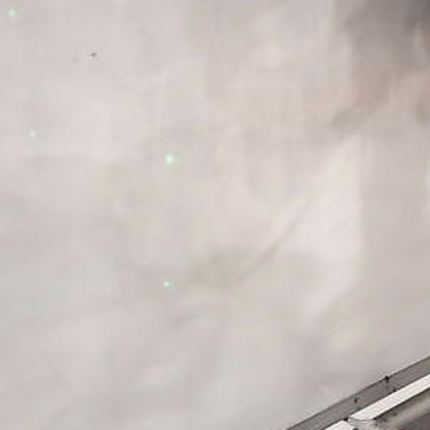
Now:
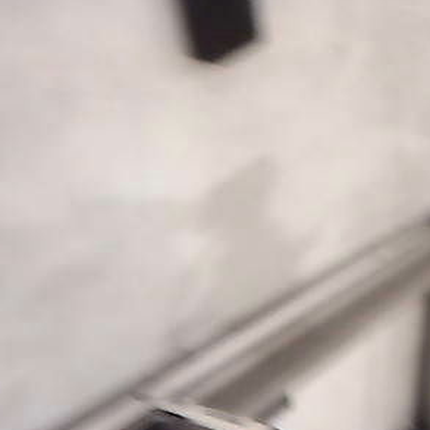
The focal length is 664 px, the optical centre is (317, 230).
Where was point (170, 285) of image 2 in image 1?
[380, 312]
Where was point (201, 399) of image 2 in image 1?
[400, 426]
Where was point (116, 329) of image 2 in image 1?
[332, 348]
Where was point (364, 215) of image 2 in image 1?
out of view
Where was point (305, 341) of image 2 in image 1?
out of view
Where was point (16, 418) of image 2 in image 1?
[245, 420]
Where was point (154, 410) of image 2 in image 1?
out of view
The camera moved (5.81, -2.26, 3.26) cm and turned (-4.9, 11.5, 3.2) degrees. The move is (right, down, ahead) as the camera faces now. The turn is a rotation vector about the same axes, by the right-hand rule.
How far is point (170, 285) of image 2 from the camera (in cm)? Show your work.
In image 1: (380, 312)
Lens distortion: small
Without the rotation = (380, 312) rotated by (4.9, -11.5, -3.2) degrees = (249, 255)
Parallax in x = 249 - 170 = 79 px
Pixels from centre = 249 - 317 = -68 px
Depth = (focal length * move right - pixels from centre * move ahead) / parallax = (664 * 5.81 - (-68) * 3.26) / 79 = (3857.84 - (-221.68)) / 79 = 4079.52 / 79 = 51.6 cm
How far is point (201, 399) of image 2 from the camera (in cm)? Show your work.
In image 1: (400, 426)
Lens distortion: small
Without the rotation = (400, 426) rotated by (4.9, -11.5, -3.2) degrees = (275, 363)
Parallax in x = 275 - 201 = 74 px
Pixels from centre = 275 - 317 = -42 px
Depth = (focal length * move right - pixels from centre * move ahead) / parallax = (664 * 5.81 - (-42) * 3.26) / 74 = (3857.84 - (-136.92)) / 74 = 3994.76 / 74 = 54.0 cm
